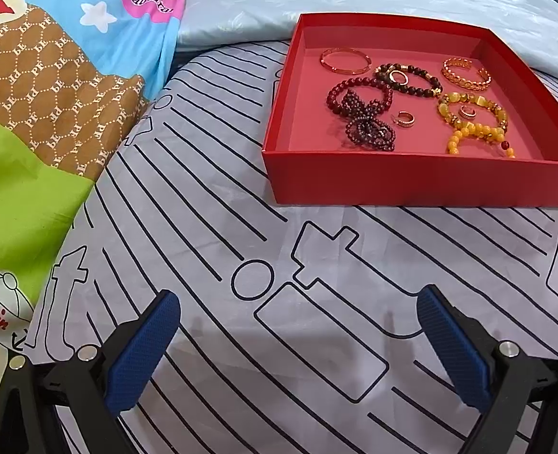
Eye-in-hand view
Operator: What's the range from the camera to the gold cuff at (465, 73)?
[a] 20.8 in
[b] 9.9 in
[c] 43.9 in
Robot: b
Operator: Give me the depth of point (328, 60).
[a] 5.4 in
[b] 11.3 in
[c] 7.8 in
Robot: b
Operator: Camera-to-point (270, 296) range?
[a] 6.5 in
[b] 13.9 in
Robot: a
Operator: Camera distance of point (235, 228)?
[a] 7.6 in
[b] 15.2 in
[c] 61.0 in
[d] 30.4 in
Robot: a
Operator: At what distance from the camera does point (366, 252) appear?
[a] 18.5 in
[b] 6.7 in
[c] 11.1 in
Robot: b
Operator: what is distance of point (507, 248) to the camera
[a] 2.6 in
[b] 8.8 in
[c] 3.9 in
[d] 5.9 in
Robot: d
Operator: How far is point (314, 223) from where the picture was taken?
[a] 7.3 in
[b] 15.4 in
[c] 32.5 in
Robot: a
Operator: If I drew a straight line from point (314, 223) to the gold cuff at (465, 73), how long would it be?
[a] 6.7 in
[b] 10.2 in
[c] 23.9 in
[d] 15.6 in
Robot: b
